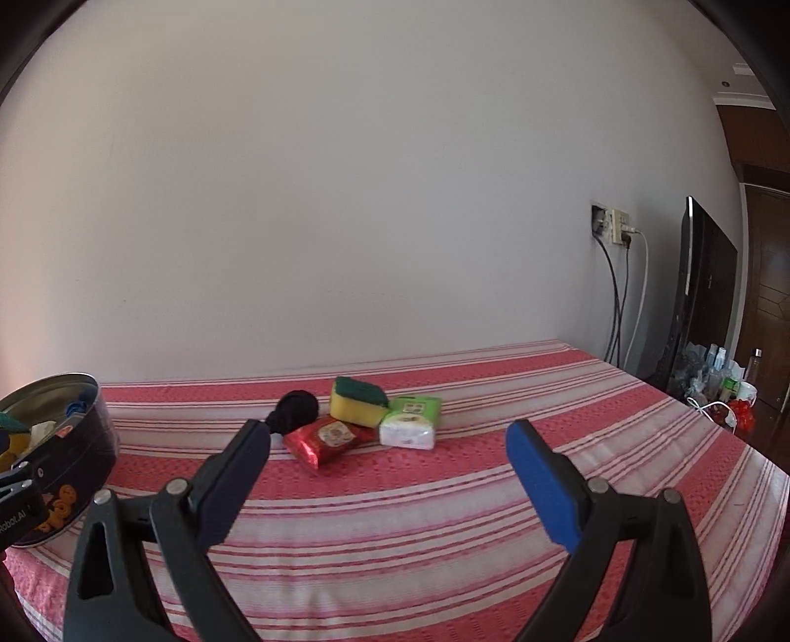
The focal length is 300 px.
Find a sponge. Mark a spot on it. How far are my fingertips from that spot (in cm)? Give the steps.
Where the fingertips would meet: at (389, 420), depth ≈ 12.9 cm
Sponge: at (355, 402), depth ≈ 27.9 cm
Ahead = object depth − fingertip depth = 27.9 − 12.9 = 15.0 cm
Right of the fingertips ≈ -3.1 cm
Down from the fingertips ≈ 2.4 cm
Straight-line distance = √(ahead² + right² + down²) = √(15.0² + (-3.1)² + 2.4²) = 15.5 cm
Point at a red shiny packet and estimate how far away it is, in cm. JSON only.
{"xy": [319, 442], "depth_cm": 24.4}
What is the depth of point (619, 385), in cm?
36.1
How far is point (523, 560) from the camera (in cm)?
14.4
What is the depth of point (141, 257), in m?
0.326
